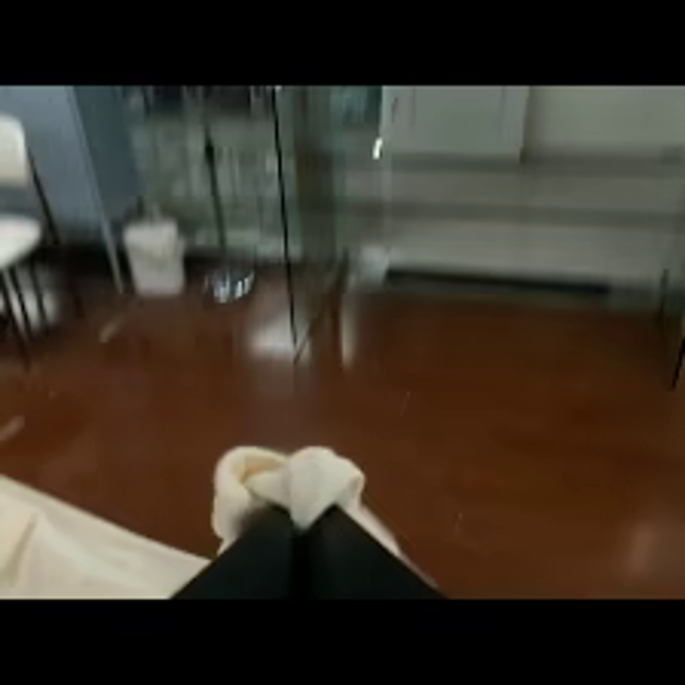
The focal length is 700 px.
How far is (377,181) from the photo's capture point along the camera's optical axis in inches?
156.12

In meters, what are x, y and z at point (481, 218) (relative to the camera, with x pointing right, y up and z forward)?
(1.008, 0.893, 3.835)

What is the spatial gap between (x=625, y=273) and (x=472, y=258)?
2.545 ft

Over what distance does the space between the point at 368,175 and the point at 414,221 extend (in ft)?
1.22

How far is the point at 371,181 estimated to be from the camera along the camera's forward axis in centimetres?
397.1

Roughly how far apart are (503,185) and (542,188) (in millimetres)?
206

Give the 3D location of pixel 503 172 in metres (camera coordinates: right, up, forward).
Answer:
(1.113, 1.132, 3.800)

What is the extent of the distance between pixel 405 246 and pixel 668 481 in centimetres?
191.4

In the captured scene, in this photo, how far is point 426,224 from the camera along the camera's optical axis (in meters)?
3.91

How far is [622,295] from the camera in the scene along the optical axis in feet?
11.94

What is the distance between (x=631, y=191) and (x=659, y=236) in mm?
275

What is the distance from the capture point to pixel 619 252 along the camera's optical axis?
3650mm

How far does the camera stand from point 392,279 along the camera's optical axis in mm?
3960

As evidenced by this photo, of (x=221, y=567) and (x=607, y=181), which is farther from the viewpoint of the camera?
(x=607, y=181)

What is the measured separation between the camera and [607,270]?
366.9 cm

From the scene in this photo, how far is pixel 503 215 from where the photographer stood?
3.81 m

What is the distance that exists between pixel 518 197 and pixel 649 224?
668 millimetres

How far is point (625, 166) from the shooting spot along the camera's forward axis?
143.05 inches

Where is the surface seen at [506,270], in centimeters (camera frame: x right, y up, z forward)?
(113.4, 60.4, 380.9)
